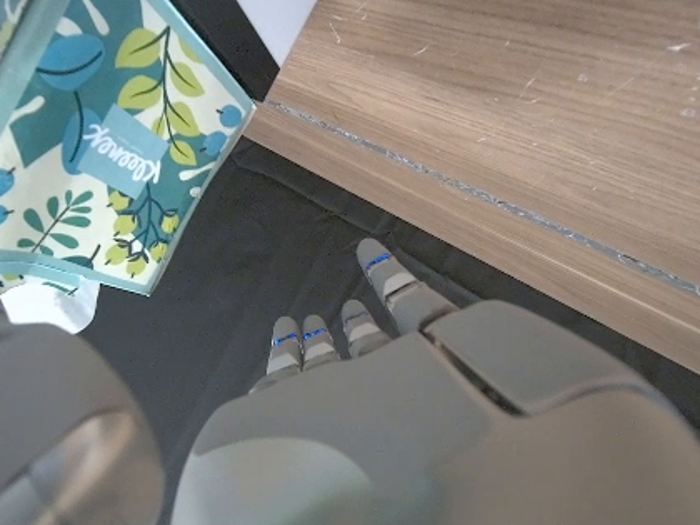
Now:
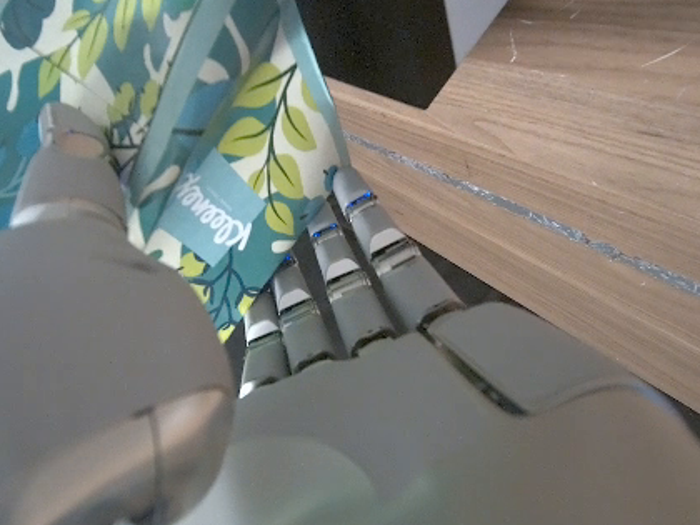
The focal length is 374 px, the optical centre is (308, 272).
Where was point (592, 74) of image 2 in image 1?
[387, 57]
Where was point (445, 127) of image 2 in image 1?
[311, 86]
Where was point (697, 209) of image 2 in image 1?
[473, 147]
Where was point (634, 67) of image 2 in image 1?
[408, 55]
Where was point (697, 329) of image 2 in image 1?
[504, 227]
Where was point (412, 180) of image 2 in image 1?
[301, 127]
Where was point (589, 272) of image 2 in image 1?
[437, 193]
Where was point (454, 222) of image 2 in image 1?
[342, 160]
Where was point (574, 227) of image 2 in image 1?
[417, 161]
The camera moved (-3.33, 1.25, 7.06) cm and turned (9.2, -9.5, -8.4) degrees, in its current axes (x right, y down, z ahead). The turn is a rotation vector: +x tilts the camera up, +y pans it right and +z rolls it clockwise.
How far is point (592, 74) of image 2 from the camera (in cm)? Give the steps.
Match in image 1: (387, 57)
Lens distortion: small, but non-square pixels can throw off triangulation
Depth ≈ 19.7 cm
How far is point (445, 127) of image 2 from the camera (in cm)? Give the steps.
Match in image 1: (311, 86)
Lens distortion: small, but non-square pixels can throw off triangulation
Depth ≈ 33.5 cm
